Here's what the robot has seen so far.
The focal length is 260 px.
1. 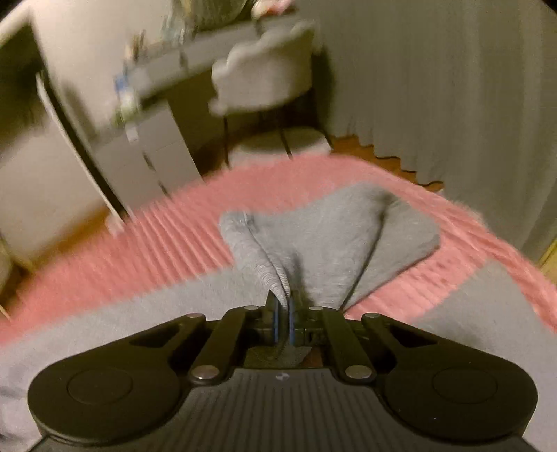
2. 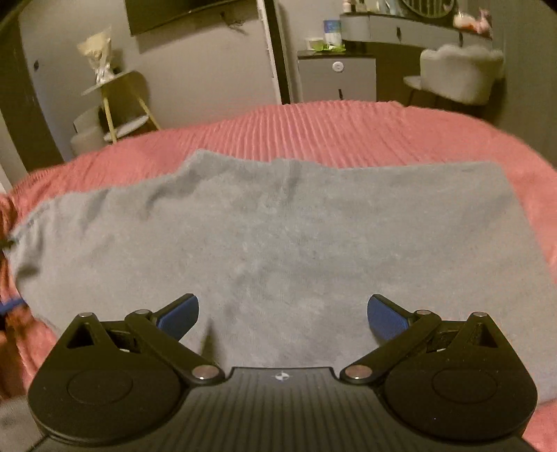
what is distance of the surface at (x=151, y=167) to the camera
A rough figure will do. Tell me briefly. Maybe 16 inches.
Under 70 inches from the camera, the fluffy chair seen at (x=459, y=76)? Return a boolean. true
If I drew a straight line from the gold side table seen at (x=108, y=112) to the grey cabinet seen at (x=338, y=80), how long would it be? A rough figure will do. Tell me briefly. I'd say 65 inches.
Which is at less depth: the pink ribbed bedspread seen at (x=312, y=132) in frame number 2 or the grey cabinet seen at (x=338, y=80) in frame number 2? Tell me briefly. Looks like the pink ribbed bedspread.
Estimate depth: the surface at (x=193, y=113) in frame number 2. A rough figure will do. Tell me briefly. Depth: 71 inches.
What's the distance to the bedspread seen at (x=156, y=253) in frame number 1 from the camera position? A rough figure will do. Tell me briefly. I'd estimate 11 inches.
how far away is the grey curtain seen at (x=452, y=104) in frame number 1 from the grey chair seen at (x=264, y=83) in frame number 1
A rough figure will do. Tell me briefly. approx 28 inches
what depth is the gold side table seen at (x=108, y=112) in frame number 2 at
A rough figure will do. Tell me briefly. The gold side table seen at (x=108, y=112) in frame number 2 sits about 59 inches away.
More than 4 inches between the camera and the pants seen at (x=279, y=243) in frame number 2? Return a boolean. true
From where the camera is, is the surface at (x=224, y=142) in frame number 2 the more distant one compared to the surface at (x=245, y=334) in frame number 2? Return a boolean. true
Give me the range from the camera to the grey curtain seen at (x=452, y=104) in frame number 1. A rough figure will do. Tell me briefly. I'd say 24 inches.
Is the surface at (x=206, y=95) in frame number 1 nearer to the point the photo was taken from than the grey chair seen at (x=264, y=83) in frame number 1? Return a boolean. false
